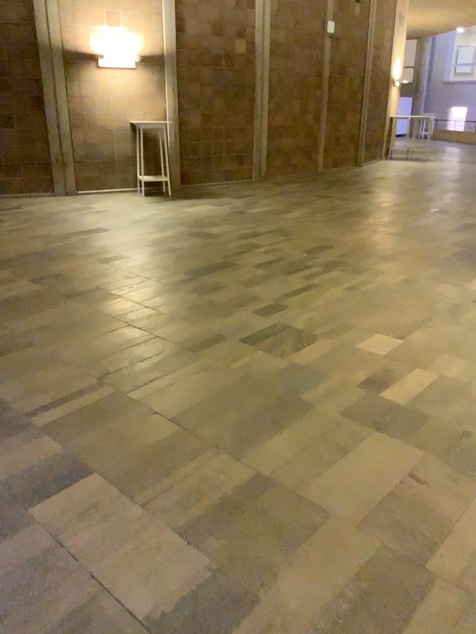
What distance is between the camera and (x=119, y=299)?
410cm

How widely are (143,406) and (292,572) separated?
121cm

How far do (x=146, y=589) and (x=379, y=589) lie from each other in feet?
2.40

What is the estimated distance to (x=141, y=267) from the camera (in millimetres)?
4906

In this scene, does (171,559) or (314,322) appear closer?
(171,559)

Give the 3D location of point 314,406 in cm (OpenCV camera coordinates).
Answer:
(39, 49, 267)

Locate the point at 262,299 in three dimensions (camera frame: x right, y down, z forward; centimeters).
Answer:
(20, -8, 412)

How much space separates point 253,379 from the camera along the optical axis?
2.94m

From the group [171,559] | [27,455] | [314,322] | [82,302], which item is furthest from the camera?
[82,302]

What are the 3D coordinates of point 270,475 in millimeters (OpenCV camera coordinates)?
(136, 680, 2164)

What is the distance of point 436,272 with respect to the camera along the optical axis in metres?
4.77

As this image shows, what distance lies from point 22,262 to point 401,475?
403 cm

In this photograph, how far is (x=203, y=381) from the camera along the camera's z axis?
2.91 m

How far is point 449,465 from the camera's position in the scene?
2.21m

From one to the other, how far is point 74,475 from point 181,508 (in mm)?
488

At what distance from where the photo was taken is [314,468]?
7.23 ft

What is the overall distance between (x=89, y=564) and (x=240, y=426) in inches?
38.2

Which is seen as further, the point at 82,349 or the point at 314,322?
the point at 314,322

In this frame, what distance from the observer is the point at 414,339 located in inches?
135

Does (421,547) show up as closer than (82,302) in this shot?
Yes

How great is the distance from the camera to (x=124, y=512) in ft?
6.43

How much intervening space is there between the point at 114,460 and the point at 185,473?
32 cm

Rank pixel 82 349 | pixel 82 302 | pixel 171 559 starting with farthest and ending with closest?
pixel 82 302, pixel 82 349, pixel 171 559
